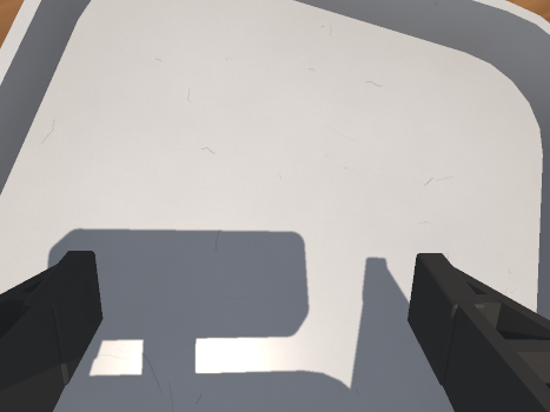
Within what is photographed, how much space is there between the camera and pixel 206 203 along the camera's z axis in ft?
0.473

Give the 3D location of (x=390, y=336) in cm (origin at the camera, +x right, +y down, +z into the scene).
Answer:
(3.6, 4.0, 14.4)

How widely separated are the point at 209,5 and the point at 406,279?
11.9 cm

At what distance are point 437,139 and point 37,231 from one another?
13.7 centimetres

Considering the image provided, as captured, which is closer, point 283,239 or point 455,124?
point 283,239

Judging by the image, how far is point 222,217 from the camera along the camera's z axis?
0.144 meters

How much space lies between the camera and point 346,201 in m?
0.152

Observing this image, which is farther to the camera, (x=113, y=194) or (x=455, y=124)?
(x=455, y=124)

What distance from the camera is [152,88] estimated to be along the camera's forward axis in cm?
15.1

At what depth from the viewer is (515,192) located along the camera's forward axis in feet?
0.540

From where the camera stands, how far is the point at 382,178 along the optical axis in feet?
0.515

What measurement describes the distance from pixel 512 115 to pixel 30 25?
0.547ft

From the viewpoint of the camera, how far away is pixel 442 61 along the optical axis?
17.4 cm

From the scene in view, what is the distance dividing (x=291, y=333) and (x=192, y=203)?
0.165 feet

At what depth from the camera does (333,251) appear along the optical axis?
5.80 inches

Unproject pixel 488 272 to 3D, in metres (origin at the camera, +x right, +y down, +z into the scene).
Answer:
(0.071, 0.022, 0.155)
